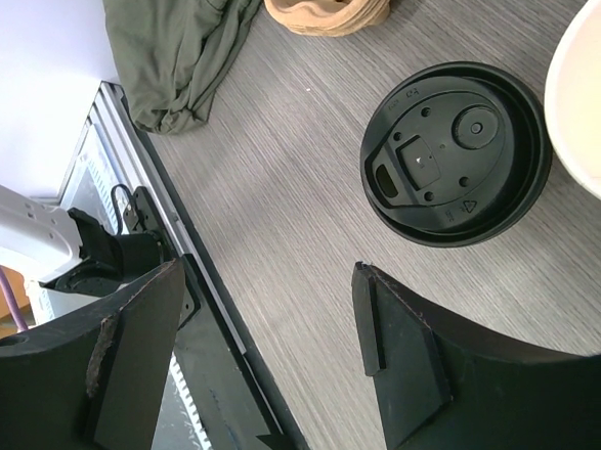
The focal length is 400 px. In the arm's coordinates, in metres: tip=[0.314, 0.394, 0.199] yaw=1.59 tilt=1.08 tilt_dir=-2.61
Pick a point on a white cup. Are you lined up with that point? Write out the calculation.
White cup: at (581, 92)
Where the gripper would land, going straight down: (444, 251)
Error right in the image ≈ 0.089 m
Error up in the image ≈ 0.060 m
Image right, in the arm's axes = (cos(yaw), sin(yaw)) = (cos(1.59), sin(1.59)) = (-0.019, 1.000)
Image up, in the arm's axes = (-sin(yaw), cos(yaw)) = (-1.000, -0.019)
Move = error right × image right + error up × image up = 0.089 × (-0.019, 1.000) + 0.060 × (-1.000, -0.019) = (-0.062, 0.088) m
Target = tip + move = (0.314, 0.394) + (-0.062, 0.088) = (0.252, 0.482) m
Length of the move = √((-0.062)² + 0.088²) = 0.108 m
Lined up (within 0.02 m)? 0.108 ≥ 0.02, so no
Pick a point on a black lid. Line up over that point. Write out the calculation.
Black lid: at (454, 152)
Where the gripper would land, going straight down: (444, 251)
Error right in the image ≈ 0.041 m
Error up in the image ≈ 0.051 m
Image right, in the arm's axes = (cos(yaw), sin(yaw)) = (cos(1.59), sin(1.59)) = (-0.019, 1.000)
Image up, in the arm's axes = (-sin(yaw), cos(yaw)) = (-1.000, -0.019)
Move = error right × image right + error up × image up = 0.041 × (-0.019, 1.000) + 0.051 × (-1.000, -0.019) = (-0.052, 0.040) m
Target = tip + move = (0.314, 0.394) + (-0.052, 0.040) = (0.262, 0.434) m
Length of the move = √((-0.052)² + 0.040²) = 0.066 m
Lined up before the move (within 0.02 m)? 0.066 ≥ 0.02, so no
